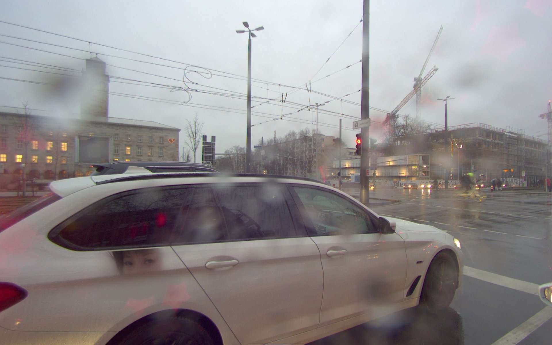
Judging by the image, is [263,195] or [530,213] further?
[530,213]

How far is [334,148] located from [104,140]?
149ft

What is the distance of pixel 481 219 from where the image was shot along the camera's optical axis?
9448mm

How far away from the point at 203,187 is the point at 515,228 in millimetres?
9184

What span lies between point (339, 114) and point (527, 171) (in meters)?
68.5

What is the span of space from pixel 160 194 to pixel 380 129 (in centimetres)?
1399

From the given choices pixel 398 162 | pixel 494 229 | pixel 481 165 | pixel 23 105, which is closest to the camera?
pixel 494 229

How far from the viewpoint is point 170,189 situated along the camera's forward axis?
1.99 m

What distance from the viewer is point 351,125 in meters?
15.1

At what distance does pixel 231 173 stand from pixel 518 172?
77562mm

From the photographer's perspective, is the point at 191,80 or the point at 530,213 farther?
the point at 530,213

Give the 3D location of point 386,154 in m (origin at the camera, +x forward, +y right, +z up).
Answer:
(79.94, 30.69, 5.38)

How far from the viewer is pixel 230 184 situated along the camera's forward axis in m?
2.27

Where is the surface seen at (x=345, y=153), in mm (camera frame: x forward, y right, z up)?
(15163, 3589, 1063)

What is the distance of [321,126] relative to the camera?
1531cm

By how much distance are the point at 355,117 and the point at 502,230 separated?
8.64 metres

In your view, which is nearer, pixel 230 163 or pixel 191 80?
pixel 191 80

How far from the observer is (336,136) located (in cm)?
1600

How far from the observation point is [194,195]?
2092 millimetres

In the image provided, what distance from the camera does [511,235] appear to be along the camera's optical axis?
23.1 ft

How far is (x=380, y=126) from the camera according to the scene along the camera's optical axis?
14.4 m

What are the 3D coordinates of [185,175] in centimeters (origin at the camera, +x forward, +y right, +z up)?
(207, -68, -1)

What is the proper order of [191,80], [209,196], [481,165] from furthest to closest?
[481,165]
[209,196]
[191,80]
